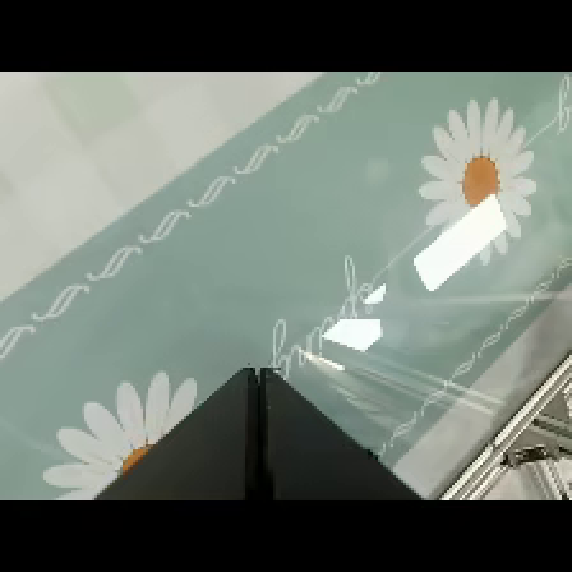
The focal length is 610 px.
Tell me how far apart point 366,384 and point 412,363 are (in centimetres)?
4.3

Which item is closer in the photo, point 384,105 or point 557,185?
point 384,105

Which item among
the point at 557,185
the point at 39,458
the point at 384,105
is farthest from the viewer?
the point at 557,185

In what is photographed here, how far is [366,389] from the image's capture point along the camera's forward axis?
433mm

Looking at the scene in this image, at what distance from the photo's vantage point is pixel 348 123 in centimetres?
39.8

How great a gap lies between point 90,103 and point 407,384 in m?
0.288

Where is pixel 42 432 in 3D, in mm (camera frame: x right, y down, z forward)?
(-119, 73, 326)

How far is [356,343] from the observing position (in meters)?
0.423

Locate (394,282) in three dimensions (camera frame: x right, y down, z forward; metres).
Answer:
(0.090, -0.010, 0.433)

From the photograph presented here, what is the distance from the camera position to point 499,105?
46.3 cm

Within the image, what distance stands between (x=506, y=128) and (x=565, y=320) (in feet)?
0.589

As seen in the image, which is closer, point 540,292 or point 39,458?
point 39,458

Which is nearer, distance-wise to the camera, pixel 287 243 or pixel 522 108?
pixel 287 243

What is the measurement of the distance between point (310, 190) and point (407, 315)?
0.401ft

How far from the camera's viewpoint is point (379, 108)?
0.408m

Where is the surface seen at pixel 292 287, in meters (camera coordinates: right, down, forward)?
(0.017, -0.005, 0.392)

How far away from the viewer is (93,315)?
33.2 cm

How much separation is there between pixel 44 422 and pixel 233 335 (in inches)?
4.64

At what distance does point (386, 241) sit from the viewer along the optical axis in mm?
426

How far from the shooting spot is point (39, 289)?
31.7cm

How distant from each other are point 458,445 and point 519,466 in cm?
6.1

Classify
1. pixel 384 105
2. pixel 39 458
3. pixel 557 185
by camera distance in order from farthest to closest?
pixel 557 185 → pixel 384 105 → pixel 39 458

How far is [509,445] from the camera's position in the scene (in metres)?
0.502
